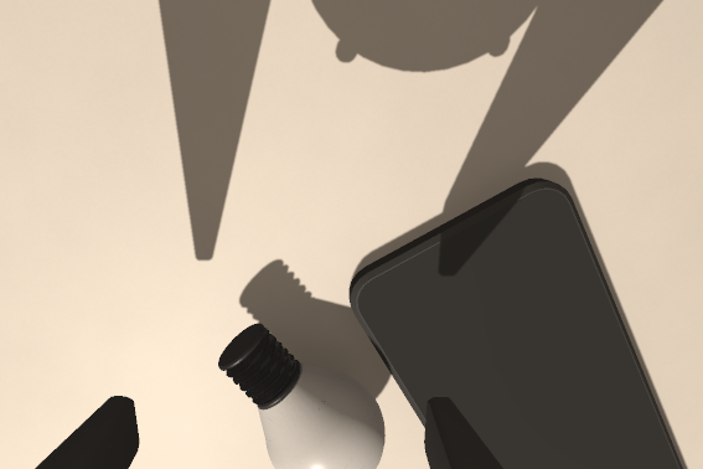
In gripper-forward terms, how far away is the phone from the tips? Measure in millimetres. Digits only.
41
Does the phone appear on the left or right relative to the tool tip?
right
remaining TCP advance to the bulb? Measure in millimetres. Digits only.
18
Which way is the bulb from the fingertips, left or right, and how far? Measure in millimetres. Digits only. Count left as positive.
-5
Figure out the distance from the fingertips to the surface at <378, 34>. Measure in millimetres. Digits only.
99
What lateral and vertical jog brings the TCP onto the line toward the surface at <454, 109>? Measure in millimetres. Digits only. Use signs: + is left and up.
(-45, 65)
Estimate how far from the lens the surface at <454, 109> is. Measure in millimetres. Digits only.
131
